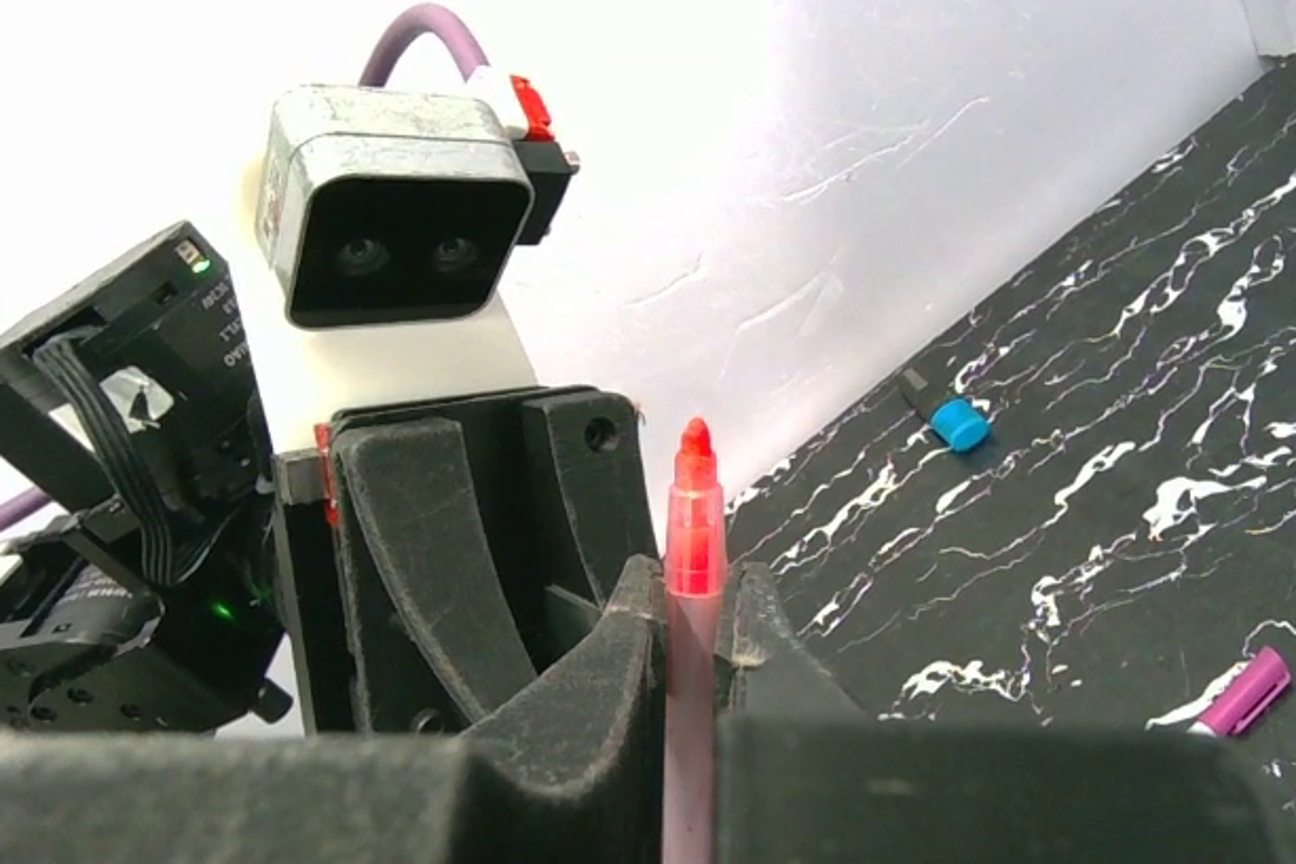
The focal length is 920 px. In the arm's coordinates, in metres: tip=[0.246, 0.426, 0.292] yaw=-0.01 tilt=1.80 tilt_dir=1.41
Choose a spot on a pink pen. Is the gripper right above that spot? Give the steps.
Pink pen: pixel (696, 497)
Going straight down, the gripper lands: below the picture
Error right in the picture ≈ 0.011 m
Error up in the picture ≈ -0.005 m (measured parallel to the ground, though from here the point appears above the landing spot)
Picture right, in the arm's axes = (cos(yaw), sin(yaw)) = (cos(-0.01), sin(-0.01)) = (1.000, -0.010)
Picture up, in the arm's axes = (-sin(yaw), cos(yaw)) = (0.010, 1.000)
Move = error right × picture right + error up × picture up = 0.011 × (1.000, -0.010) + (-0.005) × (0.010, 1.000) = (0.011, -0.005) m
Target = tip + move = (0.246, 0.426) + (0.011, -0.005) = (0.257, 0.421) m
Length of the move = √(0.011² + (-0.005)²) = 0.012 m
Lined up (within 0.02 m)? 0.012 < 0.02, so yes
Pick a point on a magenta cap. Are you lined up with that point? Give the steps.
Magenta cap: pixel (1263, 681)
Going straight down, the gripper lands: below the picture
Error right in the picture ≈ 0.089 m
Error up in the picture ≈ 0.132 m
Picture right, in the arm's axes = (cos(yaw), sin(yaw)) = (cos(-0.01), sin(-0.01)) = (1.000, -0.010)
Picture up, in the arm's axes = (-sin(yaw), cos(yaw)) = (0.010, 1.000)
Move = error right × picture right + error up × picture up = 0.089 × (1.000, -0.010) + 0.132 × (0.010, 1.000) = (0.090, 0.131) m
Target = tip + move = (0.246, 0.426) + (0.090, 0.131) = (0.336, 0.557) m
Length of the move = √(0.090² + 0.131²) = 0.159 m
Lined up (within 0.02 m)? 0.159 ≥ 0.02, so no
